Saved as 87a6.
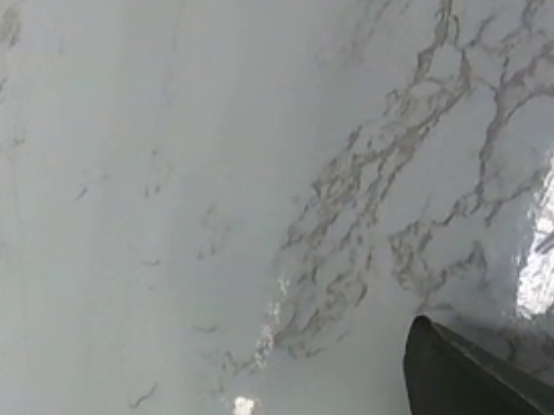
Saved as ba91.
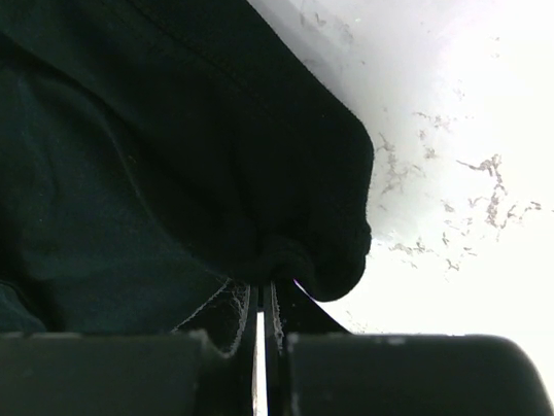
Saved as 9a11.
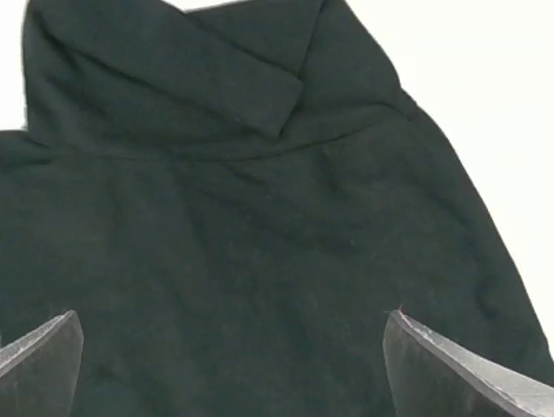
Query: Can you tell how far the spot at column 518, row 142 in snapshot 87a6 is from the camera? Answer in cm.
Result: It's roughly 14.6 centimetres from the lens.
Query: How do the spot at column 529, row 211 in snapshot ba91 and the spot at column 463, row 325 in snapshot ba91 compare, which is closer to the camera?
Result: The spot at column 529, row 211 in snapshot ba91 is the nearer one.
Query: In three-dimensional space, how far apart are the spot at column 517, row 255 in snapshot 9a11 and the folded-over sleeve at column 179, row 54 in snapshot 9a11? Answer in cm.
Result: About 23.5 centimetres, straight-line.
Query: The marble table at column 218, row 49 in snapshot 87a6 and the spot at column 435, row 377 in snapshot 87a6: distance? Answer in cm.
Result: The distance is about 9.7 centimetres.
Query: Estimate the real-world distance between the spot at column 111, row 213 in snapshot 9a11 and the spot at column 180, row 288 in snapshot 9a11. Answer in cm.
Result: That's roughly 6.5 centimetres.
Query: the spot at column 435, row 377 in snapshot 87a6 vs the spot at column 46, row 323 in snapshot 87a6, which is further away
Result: The spot at column 46, row 323 in snapshot 87a6 is further away.
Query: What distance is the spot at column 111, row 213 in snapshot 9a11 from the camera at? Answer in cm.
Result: I'd estimate 33.7 centimetres.
